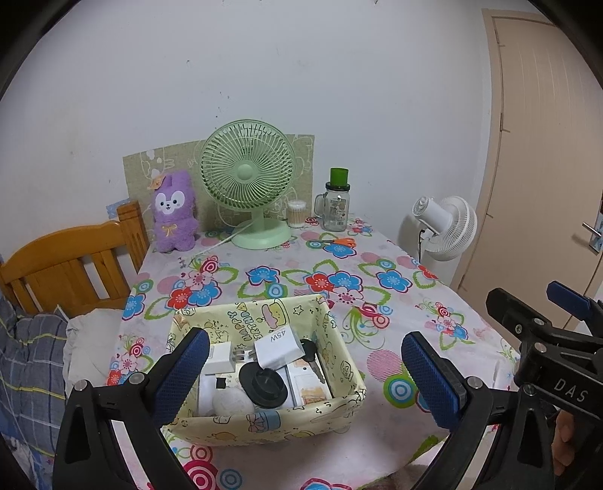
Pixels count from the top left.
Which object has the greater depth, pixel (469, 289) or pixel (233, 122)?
Pixel (469, 289), it's more distant.
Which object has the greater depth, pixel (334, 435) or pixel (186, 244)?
Pixel (186, 244), it's more distant.
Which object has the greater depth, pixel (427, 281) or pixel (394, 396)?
Pixel (427, 281), it's more distant.
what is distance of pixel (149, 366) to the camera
Somewhere near 28.0cm.
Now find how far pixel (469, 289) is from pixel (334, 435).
It comes to 143.4cm.
